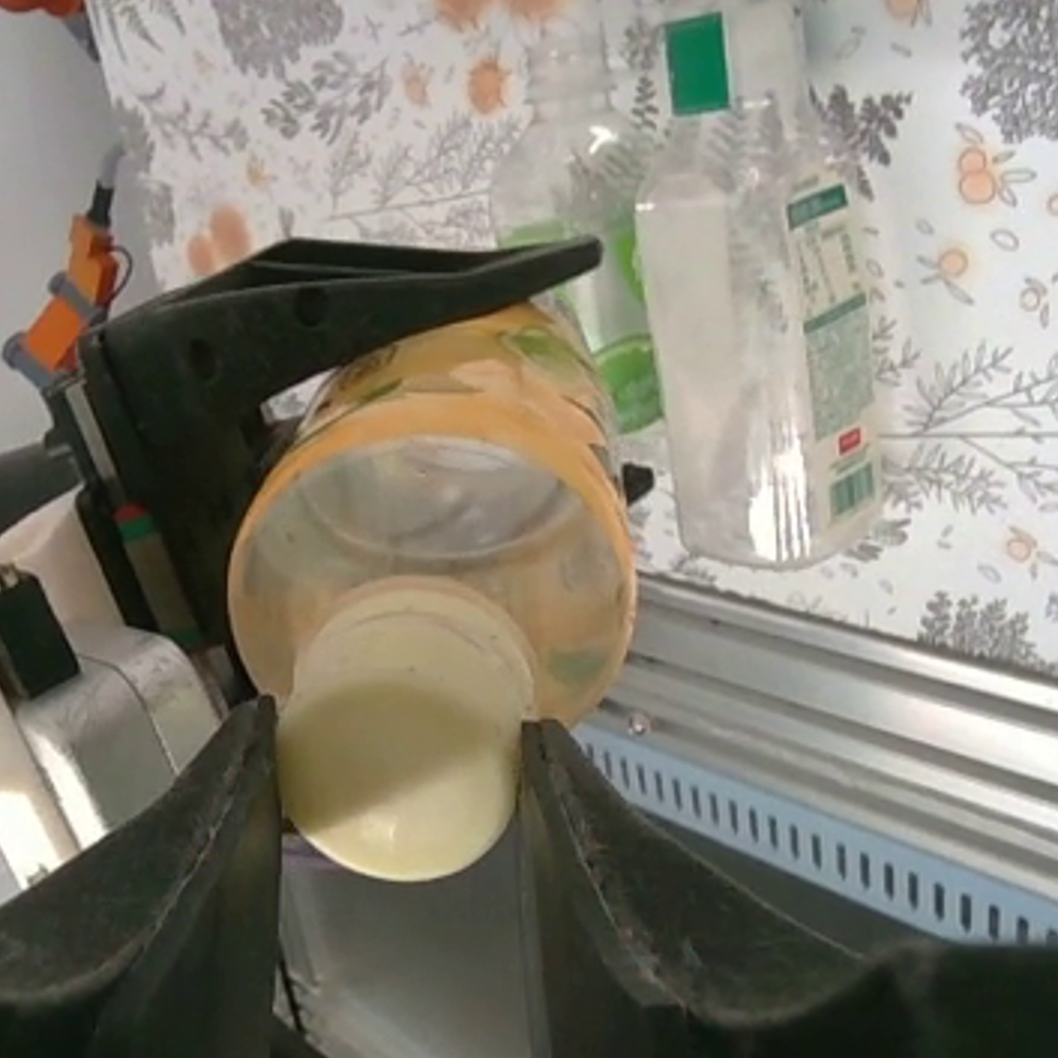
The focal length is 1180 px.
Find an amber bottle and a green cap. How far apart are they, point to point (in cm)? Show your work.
Amber bottle: at (445, 514), depth: about 17.9 cm
Green cap: at (699, 64), depth: about 35.2 cm
Offset in the image plane: about 16.6 cm
Depth offset = 35.2 - 17.9 = 17.3 cm
Total distance = sqrt(offset in the image plane^2 + depth offset^2) = sqrt(16.6^2 + 17.3^2) = 24.0 cm
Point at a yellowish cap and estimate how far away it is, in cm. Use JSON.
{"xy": [409, 708], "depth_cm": 13.9}
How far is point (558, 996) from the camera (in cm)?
11.2
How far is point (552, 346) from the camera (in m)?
0.239
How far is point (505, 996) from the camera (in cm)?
79.1
